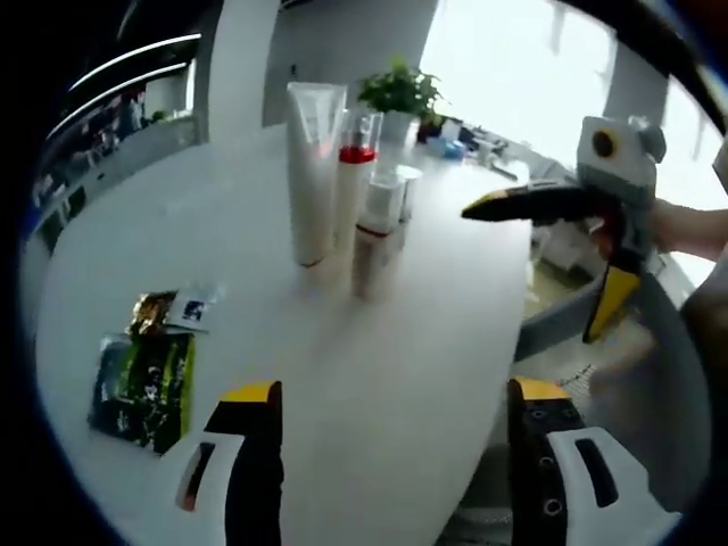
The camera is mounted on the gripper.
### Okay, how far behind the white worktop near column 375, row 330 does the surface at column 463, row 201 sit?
Roughly 264 mm

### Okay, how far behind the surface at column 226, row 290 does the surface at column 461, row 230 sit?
Roughly 169 mm

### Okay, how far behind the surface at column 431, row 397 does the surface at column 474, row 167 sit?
Roughly 594 mm

